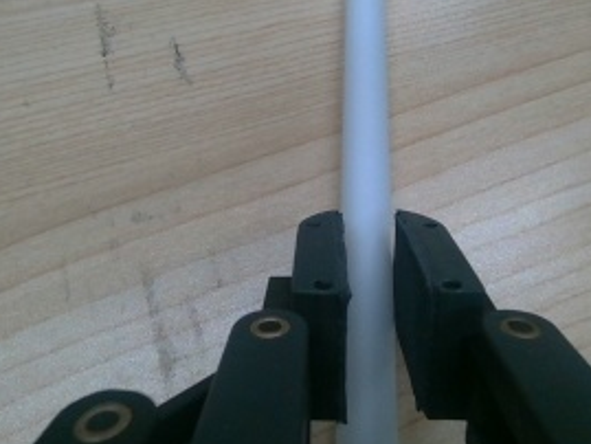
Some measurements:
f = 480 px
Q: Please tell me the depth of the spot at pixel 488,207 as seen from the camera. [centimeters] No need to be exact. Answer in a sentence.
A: The spot at pixel 488,207 is at a depth of 12 centimeters.
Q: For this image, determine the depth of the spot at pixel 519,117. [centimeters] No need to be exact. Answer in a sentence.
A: The spot at pixel 519,117 sits 14 centimeters from the camera.
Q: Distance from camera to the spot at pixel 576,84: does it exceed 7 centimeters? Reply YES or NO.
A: YES
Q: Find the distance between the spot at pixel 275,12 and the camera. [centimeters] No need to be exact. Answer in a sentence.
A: The camera sees the spot at pixel 275,12 at a depth of 15 centimeters.
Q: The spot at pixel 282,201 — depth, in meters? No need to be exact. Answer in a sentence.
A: The depth of the spot at pixel 282,201 is 0.13 meters.
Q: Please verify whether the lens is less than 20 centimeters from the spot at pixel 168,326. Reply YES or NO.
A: YES
